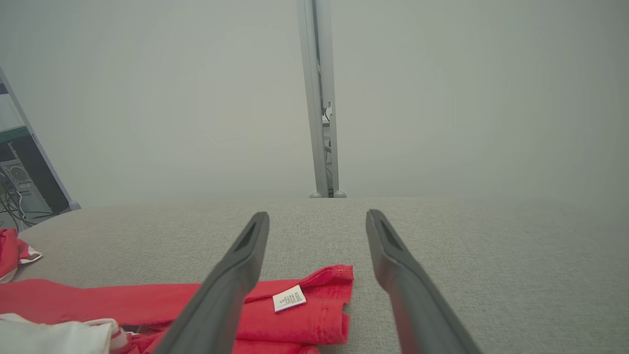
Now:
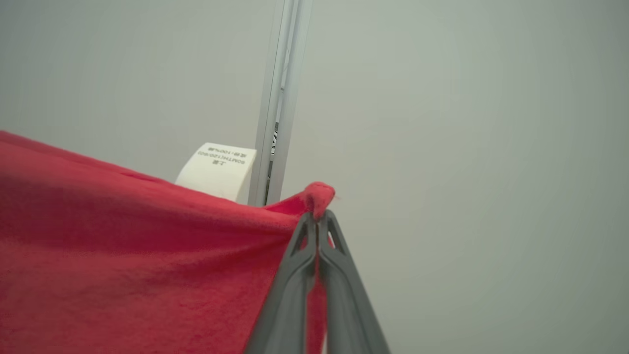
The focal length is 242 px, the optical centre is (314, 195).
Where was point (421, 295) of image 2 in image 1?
[466, 90]
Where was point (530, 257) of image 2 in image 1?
[570, 18]
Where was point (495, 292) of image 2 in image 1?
[538, 65]
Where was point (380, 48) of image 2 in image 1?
out of view
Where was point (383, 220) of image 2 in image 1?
[417, 24]
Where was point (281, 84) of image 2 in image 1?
out of view
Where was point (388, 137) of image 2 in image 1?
out of view
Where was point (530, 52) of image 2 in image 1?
out of view
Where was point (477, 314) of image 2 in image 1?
[522, 94]
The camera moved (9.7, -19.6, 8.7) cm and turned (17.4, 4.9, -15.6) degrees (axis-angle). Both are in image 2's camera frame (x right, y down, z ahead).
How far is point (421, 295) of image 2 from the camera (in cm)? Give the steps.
Same point in image 1: (466, 90)
Lens distortion: small
Without the rotation = (466, 90) rotated by (-17.4, -4.9, 15.6) degrees = (442, 208)
Parallax in y = 208 - 295 = -87 px
Pixels from centre = 208 - 195 = 13 px
Depth = (focal length * move down - pixels from centre * move ahead) / parallax = (242 * (-19.6) - 13 * 8.7) / (-87) = (-4743.2 - 113.1) / (-87) = -4856.3 / (-87) = 55.8 cm
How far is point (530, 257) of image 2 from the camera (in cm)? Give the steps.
Same point in image 1: (570, 18)
Lens distortion: too large to triangulate
Estimated depth ≈ 51.0 cm
